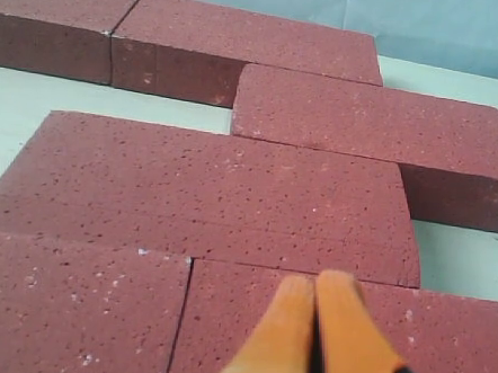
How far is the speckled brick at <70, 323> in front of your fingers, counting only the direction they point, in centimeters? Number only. 10.3
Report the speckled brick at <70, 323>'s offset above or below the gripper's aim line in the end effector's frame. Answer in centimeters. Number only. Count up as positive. -7.7
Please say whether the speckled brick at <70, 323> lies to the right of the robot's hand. Nope
